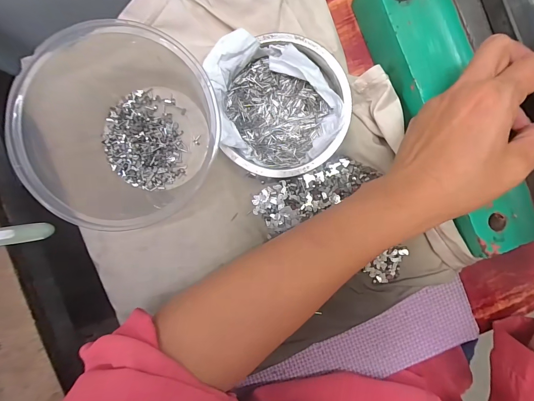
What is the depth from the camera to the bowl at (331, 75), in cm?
26.4
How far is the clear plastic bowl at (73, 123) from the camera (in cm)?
25.0
